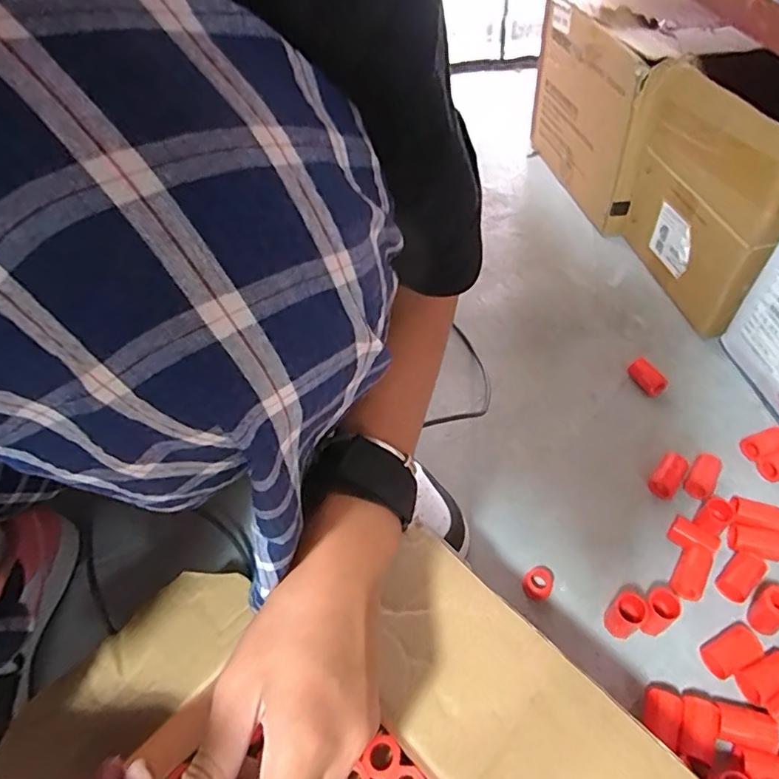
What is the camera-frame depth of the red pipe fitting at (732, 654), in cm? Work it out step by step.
Edges: (705, 666), (757, 635)
Real span across the view ≈ 4.6 cm
Apparent span = √((757 - 705)² + (666 - 635)²) = 61 px
Focal length ≈ 530 px
Distance = focal length · real span / apparent span = 530 · 4.6 / 61 = 40.0 cm
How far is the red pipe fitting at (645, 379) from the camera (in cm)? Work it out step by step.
Edges: (632, 362), (662, 391)
Real span across the view ≈ 4.7 cm
Apparent span = √((662 - 632)² + (391 - 362)²) = 42 px
Distance = focal length · real span / apparent span = 530 · 4.7 / 42 = 59.3 cm
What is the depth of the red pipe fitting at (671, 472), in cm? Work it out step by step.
Edges: (682, 455), (654, 495)
Real span across the view ≈ 4.5 cm
Apparent span = √((682 - 654)² + (495 - 455)²) = 49 px
Distance = focal length · real span / apparent span = 530 · 4.5 / 49 = 48.7 cm
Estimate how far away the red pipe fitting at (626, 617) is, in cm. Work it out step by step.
Edges: (640, 595), (611, 635)
Real span across the view ≈ 3.9 cm
Apparent span = √((640 - 611)² + (635 - 595)²) = 49 px
Distance = focal length · real span / apparent span = 530 · 3.9 / 49 = 42.2 cm
